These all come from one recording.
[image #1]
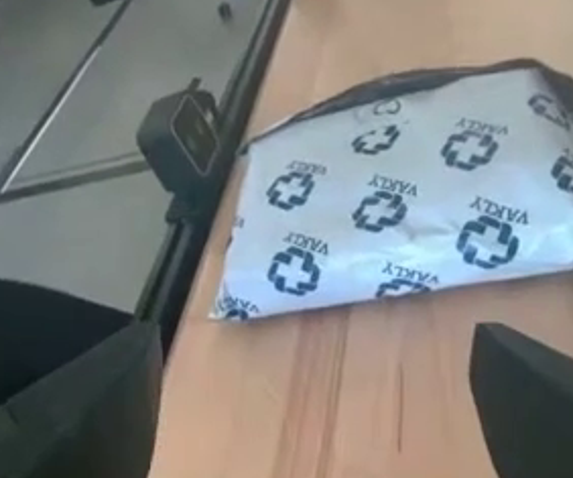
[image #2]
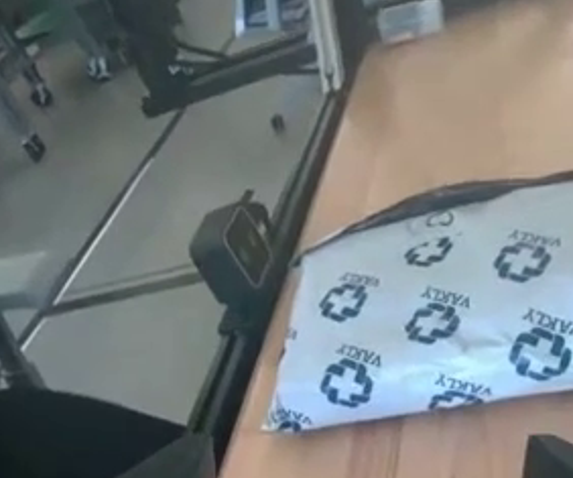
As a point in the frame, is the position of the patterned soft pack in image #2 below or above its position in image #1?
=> below
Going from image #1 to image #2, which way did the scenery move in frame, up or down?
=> down
